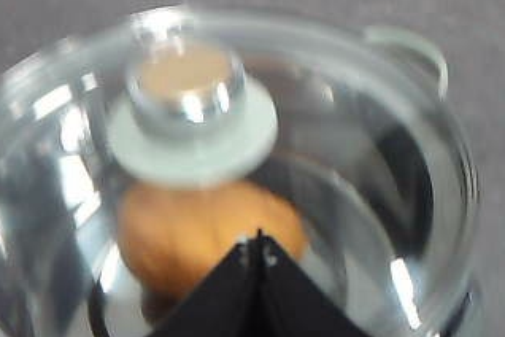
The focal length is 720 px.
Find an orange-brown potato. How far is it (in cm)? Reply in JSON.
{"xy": [210, 231], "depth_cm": 34.6}
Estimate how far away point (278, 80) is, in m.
0.391
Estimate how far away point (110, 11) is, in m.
0.656
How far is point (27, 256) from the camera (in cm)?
35.1
